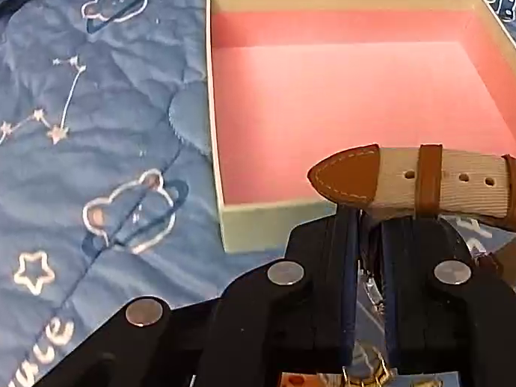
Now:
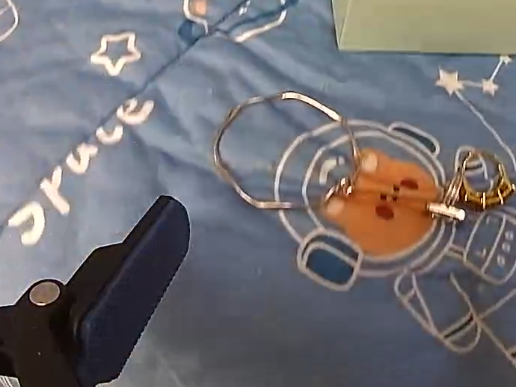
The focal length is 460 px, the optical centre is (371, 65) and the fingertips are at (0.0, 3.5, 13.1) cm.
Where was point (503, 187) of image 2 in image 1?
[381, 373]
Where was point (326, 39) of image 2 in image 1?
[211, 241]
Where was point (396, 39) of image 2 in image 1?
[276, 235]
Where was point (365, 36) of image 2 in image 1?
[246, 240]
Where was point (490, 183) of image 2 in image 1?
[370, 370]
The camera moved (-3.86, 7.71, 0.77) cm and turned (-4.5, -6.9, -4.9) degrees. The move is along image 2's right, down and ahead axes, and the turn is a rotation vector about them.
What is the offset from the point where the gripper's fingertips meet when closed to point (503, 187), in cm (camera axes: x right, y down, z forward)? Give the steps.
In image 1: (381, 373)
Lens distortion: too large to triangulate
Depth by eye ~ 17.8 cm
Right of the camera ~ 5.4 cm
Down from the camera ~ 5.0 cm
From the fingertips = (right, down, depth) - fingertips = (5.4, 5.0, 17.8) - (0.0, 3.5, 13.1) = (5.4, 1.5, 4.7) cm
Would closing now pinch that exact spot? no
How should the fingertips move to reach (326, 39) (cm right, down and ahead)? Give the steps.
In image 1: (211, 241)
Lens distortion: too large to triangulate
Depth by eye ~ 21.2 cm
Right of the camera = (x - centre x) * depth / focal length = (326 - 371) * 21.2 / 460 = -2.1 cm
Down from the camera = (y - centre y) * depth / focal length = (39 - 65) * 21.2 / 460 = -1.2 cm
From the fingertips = (right, down, depth) - fingertips = (-2.1, -1.2, 21.2) - (0.0, 3.5, 13.1) = (-2.1, -4.7, 8.1) cm
Would closing now pinch that exact spot? no
